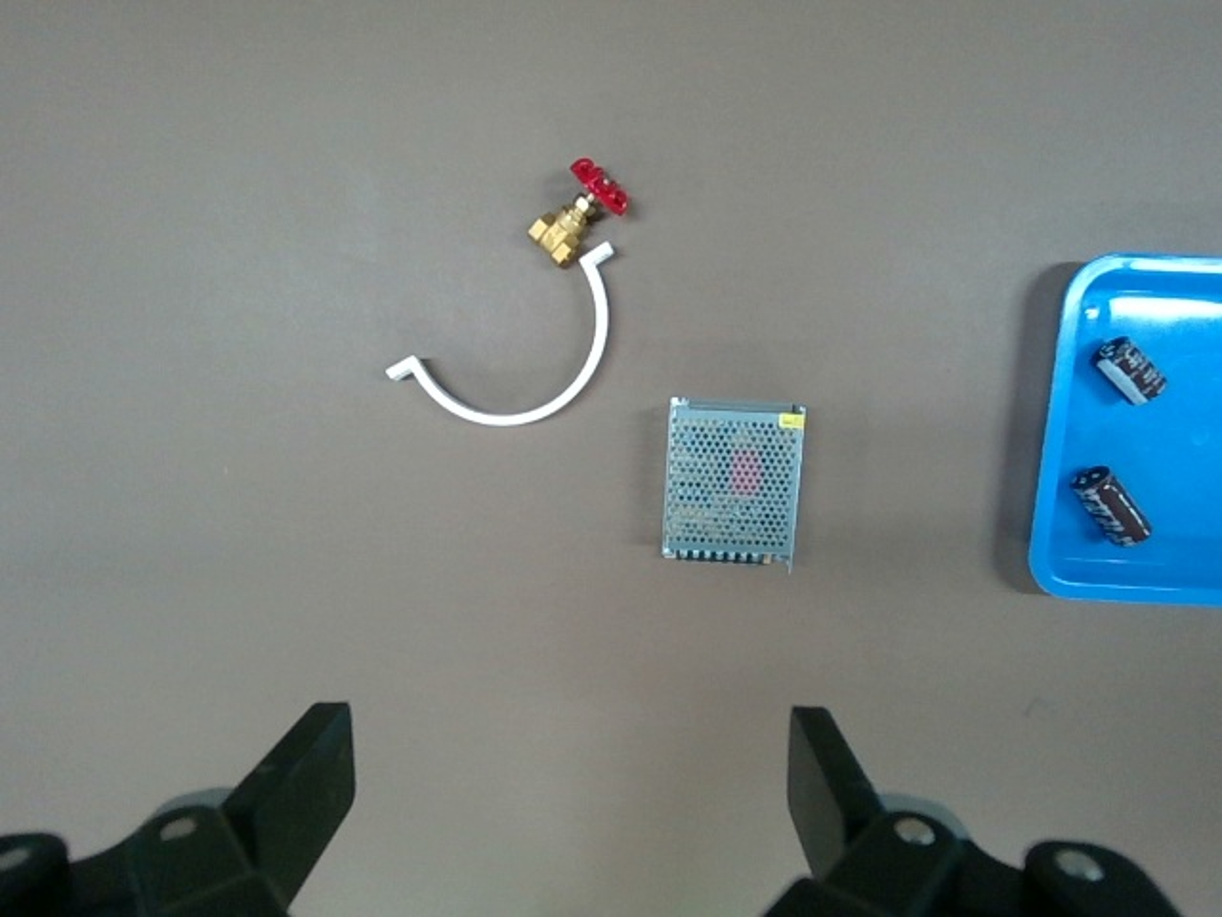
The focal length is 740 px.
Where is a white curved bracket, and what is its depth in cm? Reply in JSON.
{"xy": [409, 367], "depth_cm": 57.0}
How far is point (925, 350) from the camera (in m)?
0.580
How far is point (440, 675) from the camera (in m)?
0.634
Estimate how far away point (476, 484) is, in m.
0.606
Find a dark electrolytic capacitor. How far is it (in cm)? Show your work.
Pixel: (1127, 526)
Opposite edges: (1085, 471), (1137, 541)
Span in the image = sqrt((1137 - 1085)**2 + (541 - 471)**2) = 87 px
Physical span ~ 6.7 cm
Depth = focal length * physical span / span in the image = 740 * 6.7 / 87 = 57.0 cm
